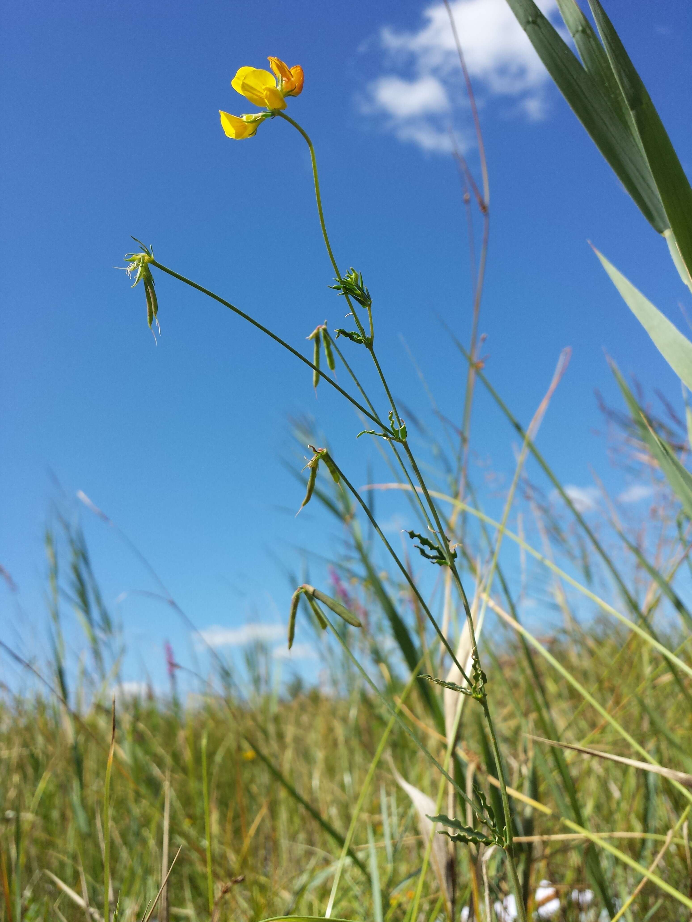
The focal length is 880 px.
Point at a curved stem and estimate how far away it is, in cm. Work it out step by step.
Location: (335, 264)
Edges: (279, 112), (399, 424)
Span in the image = √((399 − 279)² + (424 − 112)²) = 334 px
Physical span ≈ 10.5 cm
Distance from the camera = focal length × physical span / span in the image = 880 × 10.5 / 334 = 27.7 cm
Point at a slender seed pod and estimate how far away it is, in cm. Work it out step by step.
Location: (293, 614)
Edges: (289, 649), (298, 586)
Span in the image = √((298 − 289)² + (649 − 586)²) = 64 px
Physical span ≈ 2.2 cm
Distance from the camera = focal length × physical span / span in the image = 880 × 2.2 / 64 = 30.3 cm
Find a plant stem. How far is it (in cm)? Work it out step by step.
Location: (271, 336)
Edges: (153, 259), (387, 427)
Span in the image = √((387 − 153)² + (427 − 259)²) = 288 px
Physical span ≈ 8.8 cm
Distance from the camera = focal length × physical span / span in the image = 880 × 8.8 / 288 = 26.9 cm
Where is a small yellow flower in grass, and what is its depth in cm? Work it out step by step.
Location: (262, 95)
Edges: (225, 132), (296, 65)
Span in the image = √((296 − 225)² + (132 − 65)²) = 98 px
Physical span ≈ 3.3 cm
Distance from the camera = focal length × physical span / span in the image = 880 × 3.3 / 98 = 29.6 cm
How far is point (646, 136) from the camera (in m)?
0.302
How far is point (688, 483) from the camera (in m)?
0.352
